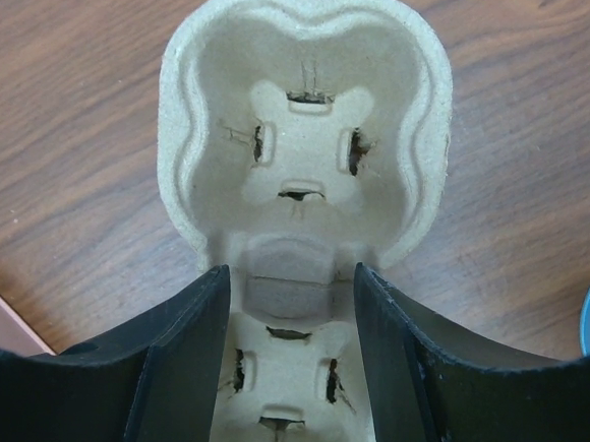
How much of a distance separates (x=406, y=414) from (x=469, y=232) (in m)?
0.151

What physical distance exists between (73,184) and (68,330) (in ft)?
0.282

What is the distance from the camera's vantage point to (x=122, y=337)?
0.081 m

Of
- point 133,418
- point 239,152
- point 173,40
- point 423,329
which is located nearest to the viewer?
point 133,418

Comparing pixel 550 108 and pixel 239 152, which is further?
pixel 550 108

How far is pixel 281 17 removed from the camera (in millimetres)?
139

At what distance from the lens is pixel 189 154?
0.145 metres

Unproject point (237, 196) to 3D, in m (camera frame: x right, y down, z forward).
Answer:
(-0.024, -0.010, 0.171)

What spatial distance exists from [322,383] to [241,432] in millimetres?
46

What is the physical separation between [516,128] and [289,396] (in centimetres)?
17.7

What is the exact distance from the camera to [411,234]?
143 mm

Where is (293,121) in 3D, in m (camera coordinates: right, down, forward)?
(-0.001, -0.043, 0.174)

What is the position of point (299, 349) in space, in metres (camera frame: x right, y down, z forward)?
(0.002, 0.060, 0.187)

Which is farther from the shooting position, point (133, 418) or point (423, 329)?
point (423, 329)

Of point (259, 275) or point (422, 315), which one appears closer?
point (422, 315)

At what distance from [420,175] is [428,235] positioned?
8.1 cm

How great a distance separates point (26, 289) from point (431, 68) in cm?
24.4

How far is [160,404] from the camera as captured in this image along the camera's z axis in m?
0.073

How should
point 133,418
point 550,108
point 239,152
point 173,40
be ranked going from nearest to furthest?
point 133,418 < point 173,40 < point 239,152 < point 550,108

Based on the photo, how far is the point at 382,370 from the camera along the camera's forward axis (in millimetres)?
102

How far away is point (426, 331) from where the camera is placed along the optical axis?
8.5cm

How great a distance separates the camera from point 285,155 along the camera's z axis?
175 millimetres

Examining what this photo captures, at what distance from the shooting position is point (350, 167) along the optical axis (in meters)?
0.175
